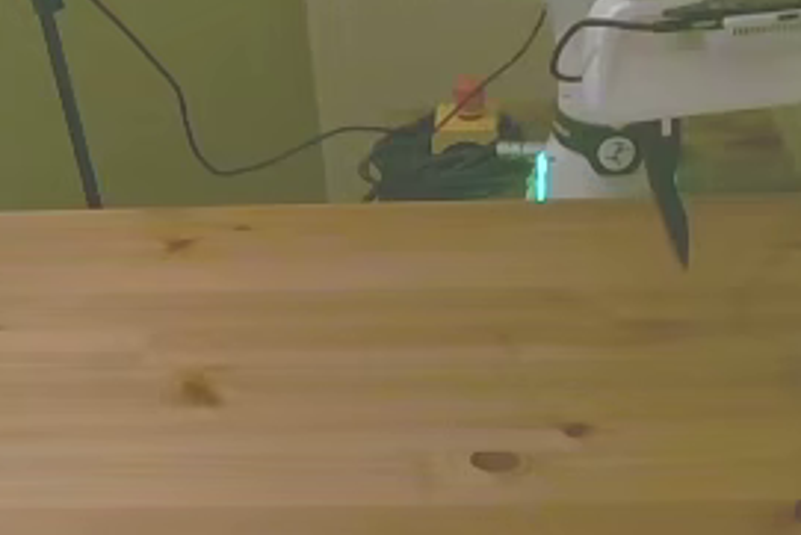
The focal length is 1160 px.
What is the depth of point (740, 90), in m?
0.683
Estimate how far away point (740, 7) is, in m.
0.655
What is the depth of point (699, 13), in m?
0.663
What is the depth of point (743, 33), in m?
0.674
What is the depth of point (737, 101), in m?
0.686
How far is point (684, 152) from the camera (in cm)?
70.3
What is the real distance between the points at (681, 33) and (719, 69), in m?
0.031
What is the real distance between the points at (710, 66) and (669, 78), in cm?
2.5
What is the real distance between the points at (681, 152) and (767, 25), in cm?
8.8
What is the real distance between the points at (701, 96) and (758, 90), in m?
0.033
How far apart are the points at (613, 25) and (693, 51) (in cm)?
5.2
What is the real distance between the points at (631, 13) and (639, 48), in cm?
2.6
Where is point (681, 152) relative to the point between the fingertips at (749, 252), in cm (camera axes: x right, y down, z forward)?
-5.1, -6.0, -3.7
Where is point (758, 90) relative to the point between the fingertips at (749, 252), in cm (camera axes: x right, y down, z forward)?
-1.0, -9.4, -5.6
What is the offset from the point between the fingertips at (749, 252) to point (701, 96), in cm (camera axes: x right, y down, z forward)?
-4.3, -9.0, -5.7
